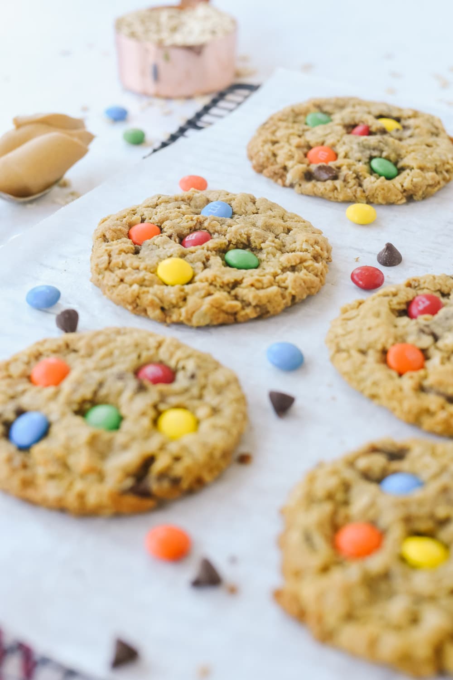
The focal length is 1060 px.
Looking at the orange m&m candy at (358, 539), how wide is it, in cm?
1.3
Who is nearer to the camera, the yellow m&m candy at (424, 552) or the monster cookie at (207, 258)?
yellow m&m candy
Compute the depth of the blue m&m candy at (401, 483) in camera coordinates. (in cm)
30.7
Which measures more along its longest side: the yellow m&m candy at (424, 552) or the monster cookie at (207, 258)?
monster cookie
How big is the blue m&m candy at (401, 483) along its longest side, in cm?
1.2
